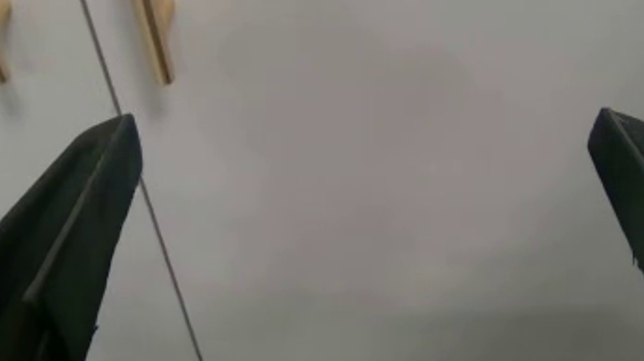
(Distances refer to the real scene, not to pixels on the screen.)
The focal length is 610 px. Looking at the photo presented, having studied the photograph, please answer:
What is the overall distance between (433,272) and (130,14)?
25.9cm

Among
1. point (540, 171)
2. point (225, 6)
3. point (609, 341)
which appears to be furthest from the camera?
point (609, 341)

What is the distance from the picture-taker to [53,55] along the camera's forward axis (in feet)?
0.931

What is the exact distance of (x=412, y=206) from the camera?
36.6 centimetres

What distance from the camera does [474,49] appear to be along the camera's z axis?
0.280 m

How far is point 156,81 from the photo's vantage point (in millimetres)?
295

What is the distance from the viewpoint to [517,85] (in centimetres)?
29.5

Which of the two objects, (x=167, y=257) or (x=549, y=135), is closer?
(x=549, y=135)

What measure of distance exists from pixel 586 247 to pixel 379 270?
0.446 ft

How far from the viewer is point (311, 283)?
43.0cm

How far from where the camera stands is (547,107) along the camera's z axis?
1.006 feet

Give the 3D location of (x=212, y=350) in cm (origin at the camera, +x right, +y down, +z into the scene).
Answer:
(-9.1, 14.1, 51.2)

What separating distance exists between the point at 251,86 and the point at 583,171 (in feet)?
0.625

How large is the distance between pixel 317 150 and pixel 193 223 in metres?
0.101

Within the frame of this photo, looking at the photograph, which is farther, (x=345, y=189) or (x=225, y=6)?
(x=345, y=189)

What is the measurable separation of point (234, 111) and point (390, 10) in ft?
0.312

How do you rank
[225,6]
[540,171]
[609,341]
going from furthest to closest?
[609,341] → [540,171] → [225,6]

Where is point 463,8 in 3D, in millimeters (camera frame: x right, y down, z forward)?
(62, -76, 264)

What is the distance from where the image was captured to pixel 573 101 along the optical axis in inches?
11.94

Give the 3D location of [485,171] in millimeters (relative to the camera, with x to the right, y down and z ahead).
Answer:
(91, -6, 341)

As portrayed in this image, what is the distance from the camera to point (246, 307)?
0.457m

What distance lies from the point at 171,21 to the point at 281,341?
30.4 cm
